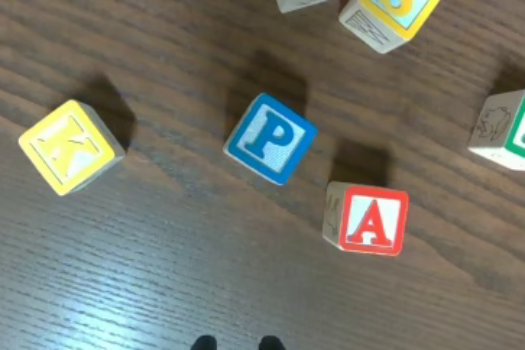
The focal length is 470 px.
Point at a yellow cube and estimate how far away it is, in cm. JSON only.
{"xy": [71, 146], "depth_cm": 19.7}
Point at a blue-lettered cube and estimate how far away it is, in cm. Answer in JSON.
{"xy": [274, 133], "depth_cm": 20.3}
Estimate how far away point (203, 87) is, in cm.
22.8
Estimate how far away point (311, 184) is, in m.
0.237
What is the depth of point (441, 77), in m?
0.236
